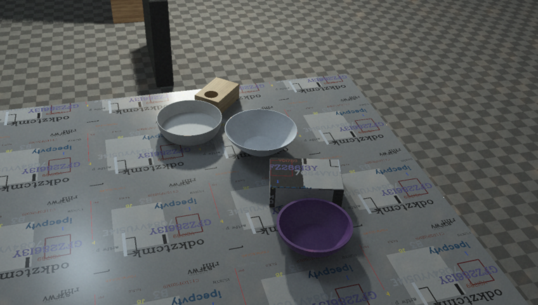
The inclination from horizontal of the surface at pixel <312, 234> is 0 degrees.
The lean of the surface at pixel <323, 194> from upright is 0 degrees.
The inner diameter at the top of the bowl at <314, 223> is 0.111 m.
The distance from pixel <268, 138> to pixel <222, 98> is 0.137 m.
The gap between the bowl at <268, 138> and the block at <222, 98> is 0.067 m.
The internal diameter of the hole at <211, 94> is 0.029 m.
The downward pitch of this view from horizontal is 37 degrees.
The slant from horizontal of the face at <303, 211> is 55 degrees.
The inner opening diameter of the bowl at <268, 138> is 0.134 m.
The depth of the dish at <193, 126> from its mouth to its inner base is 0.025 m.
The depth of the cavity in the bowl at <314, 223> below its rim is 0.033 m.
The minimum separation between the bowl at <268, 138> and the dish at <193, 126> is 0.022 m.
